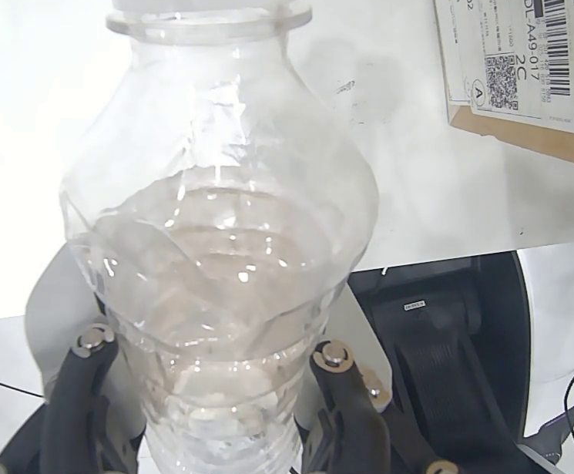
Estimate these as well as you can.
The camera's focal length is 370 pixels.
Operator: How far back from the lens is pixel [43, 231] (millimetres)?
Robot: It's 305 millimetres away.
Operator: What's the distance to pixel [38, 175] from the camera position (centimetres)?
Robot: That's 29 centimetres.
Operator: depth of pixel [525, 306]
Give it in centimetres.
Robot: The camera is 68 centimetres from pixel [525, 306].
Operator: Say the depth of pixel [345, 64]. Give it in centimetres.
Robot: It's roughly 27 centimetres from the lens.
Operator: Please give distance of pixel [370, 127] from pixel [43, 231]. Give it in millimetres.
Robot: About 293 millimetres, straight-line.
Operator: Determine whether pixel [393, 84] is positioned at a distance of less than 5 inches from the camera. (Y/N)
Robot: N.
